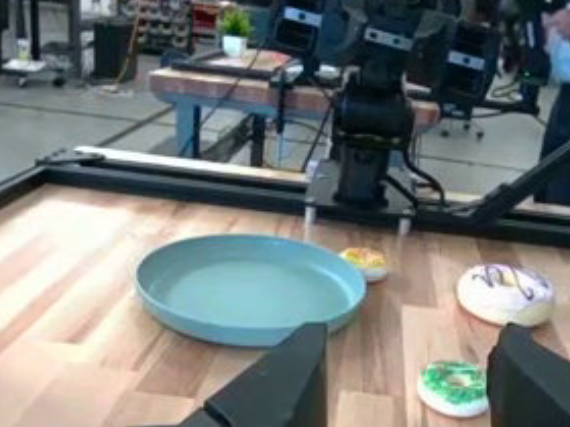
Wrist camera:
- farther from viewpoint point (x=509, y=423) vs point (x=300, y=216): point (x=300, y=216)
- point (x=119, y=334) depth estimate (centimetres): 48.8
- shallower of point (x=267, y=399) and point (x=316, y=49): point (x=267, y=399)
- camera-to-point (x=176, y=389) distance (centimetres): 42.6
- range to point (x=76, y=297) (centimetres): 54.0
